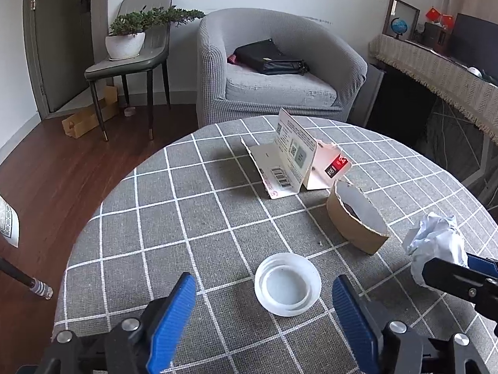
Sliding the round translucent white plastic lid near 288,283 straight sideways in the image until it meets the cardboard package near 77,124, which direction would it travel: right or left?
left
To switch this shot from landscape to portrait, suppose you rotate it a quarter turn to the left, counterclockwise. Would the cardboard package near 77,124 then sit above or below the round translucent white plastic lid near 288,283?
below
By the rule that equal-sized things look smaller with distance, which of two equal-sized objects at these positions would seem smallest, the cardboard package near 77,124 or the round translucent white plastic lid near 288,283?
the cardboard package
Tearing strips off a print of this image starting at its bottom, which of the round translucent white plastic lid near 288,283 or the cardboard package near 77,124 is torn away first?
the round translucent white plastic lid
